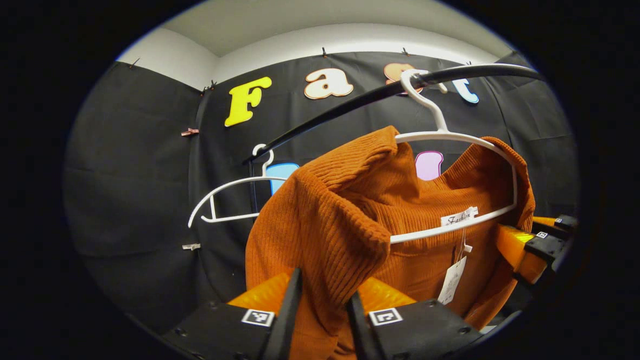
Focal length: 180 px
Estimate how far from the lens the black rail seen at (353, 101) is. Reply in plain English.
The camera is 19.4 cm from the black rail seen at (353, 101).
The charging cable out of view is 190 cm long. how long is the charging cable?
The charging cable is 190 cm long.
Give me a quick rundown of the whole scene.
An orange ribbed garment is on a white hanger, with another white hanger nearby and a black rail running above. Colorful letters are fixed to dark fabric in the background. Black and orange gripper parts with printed markers show at the lower edge and on the right.
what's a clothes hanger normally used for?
It's used to hang up clothes so they keep their shape and don't crease.
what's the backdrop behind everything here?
Black fabric curtains
